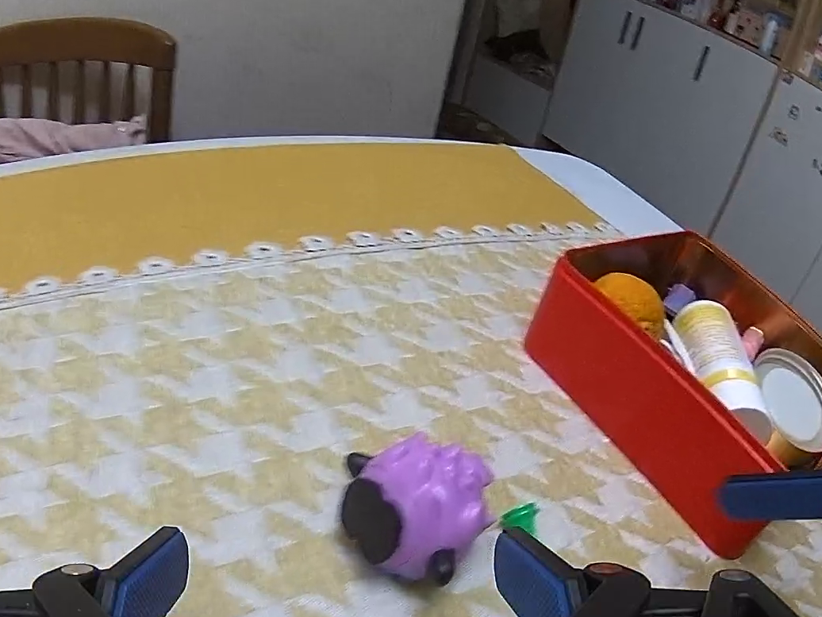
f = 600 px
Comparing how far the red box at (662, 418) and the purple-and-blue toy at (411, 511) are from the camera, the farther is the red box.
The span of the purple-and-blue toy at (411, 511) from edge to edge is 56 mm.
